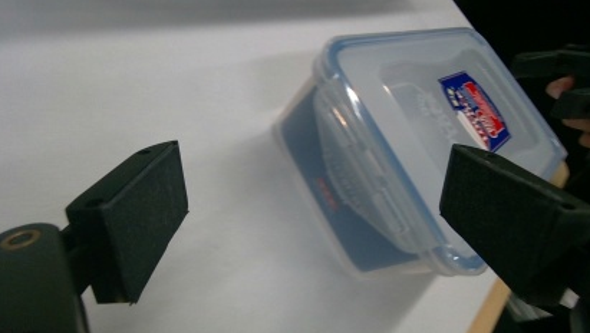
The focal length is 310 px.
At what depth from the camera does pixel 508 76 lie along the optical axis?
242 millimetres

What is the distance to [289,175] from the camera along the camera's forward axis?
0.186 m

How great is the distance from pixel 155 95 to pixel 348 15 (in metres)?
0.214

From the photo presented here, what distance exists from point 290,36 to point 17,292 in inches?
9.16

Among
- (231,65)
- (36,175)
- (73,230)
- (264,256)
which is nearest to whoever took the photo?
(73,230)

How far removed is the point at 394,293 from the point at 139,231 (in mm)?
163

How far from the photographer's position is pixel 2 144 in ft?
0.401

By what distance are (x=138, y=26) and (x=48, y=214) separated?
0.376 feet

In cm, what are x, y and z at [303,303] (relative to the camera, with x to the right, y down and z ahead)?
(0.4, 6.9, 15.7)

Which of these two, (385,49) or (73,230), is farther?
(385,49)

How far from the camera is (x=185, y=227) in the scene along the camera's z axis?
143 millimetres

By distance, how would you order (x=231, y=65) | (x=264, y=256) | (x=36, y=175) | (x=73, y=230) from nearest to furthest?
(x=73, y=230)
(x=36, y=175)
(x=264, y=256)
(x=231, y=65)

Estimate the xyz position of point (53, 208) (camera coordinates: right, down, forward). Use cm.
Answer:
(-9.5, 1.7, 12.2)

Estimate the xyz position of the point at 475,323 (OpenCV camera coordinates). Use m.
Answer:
(0.128, 0.111, 0.219)

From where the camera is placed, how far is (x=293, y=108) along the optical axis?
6.78 inches

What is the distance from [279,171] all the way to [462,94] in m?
0.122

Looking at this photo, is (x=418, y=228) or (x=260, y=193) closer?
(x=418, y=228)

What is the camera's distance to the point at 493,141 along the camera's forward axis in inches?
7.28

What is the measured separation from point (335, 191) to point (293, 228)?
3.2 centimetres

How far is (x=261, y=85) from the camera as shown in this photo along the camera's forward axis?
20.6 cm

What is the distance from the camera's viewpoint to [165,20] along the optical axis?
0.617 feet

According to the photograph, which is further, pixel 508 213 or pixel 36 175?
pixel 36 175

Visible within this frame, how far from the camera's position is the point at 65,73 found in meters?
0.146
